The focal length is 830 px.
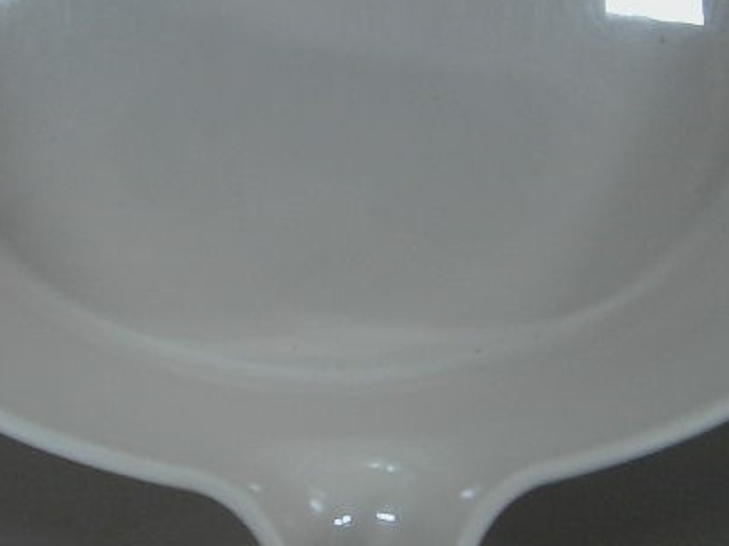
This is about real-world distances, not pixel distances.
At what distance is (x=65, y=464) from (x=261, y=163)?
0.091 m

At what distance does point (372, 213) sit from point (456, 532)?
78mm

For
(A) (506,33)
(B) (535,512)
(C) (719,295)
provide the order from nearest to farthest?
1. (C) (719,295)
2. (A) (506,33)
3. (B) (535,512)

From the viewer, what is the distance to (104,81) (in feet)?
0.603

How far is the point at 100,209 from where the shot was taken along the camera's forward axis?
0.600 feet

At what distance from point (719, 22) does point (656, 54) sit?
1.5cm

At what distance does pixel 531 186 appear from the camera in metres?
0.191

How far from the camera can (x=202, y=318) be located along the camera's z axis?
18.3cm

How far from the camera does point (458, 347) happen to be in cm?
18.5

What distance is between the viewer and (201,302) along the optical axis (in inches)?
7.23

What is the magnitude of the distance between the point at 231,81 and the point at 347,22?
0.029 m

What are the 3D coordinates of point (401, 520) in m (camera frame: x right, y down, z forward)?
(0.006, 0.042, 0.138)

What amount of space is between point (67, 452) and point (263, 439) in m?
0.037

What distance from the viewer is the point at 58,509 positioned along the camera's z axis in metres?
0.203

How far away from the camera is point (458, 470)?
14.4cm

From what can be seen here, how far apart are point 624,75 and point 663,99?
1.0 centimetres

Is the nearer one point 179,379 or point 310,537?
point 310,537

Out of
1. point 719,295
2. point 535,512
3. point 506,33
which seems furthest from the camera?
point 535,512

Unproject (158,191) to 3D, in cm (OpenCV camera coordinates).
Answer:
(-4.6, -1.8, 18.5)

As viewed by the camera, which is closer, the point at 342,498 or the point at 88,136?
the point at 342,498

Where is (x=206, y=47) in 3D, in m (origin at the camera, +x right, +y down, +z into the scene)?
(-0.035, -0.050, 0.185)

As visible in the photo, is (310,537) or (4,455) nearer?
(310,537)

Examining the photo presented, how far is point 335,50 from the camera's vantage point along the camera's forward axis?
188 millimetres
